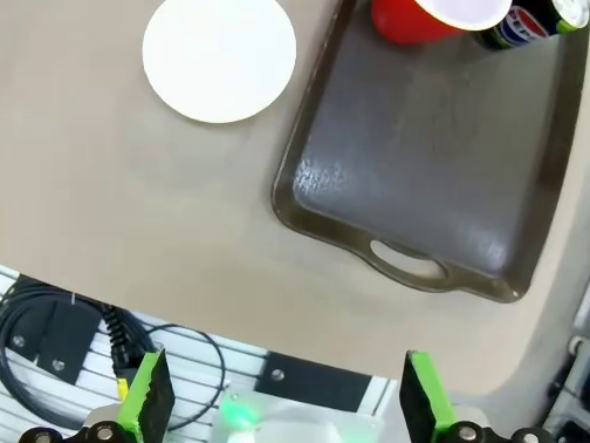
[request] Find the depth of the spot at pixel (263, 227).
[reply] 36.8 cm
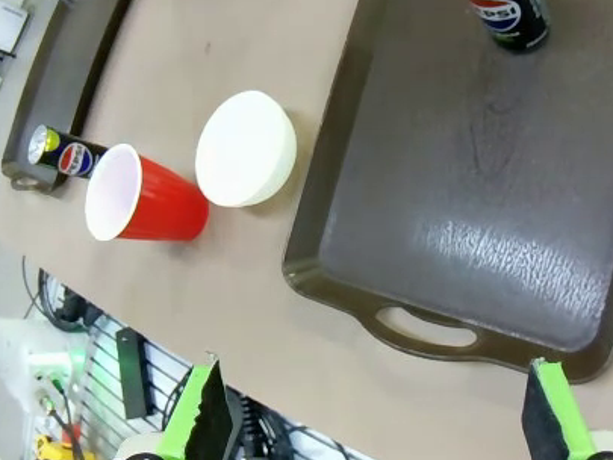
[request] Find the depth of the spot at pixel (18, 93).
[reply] 350.8 cm
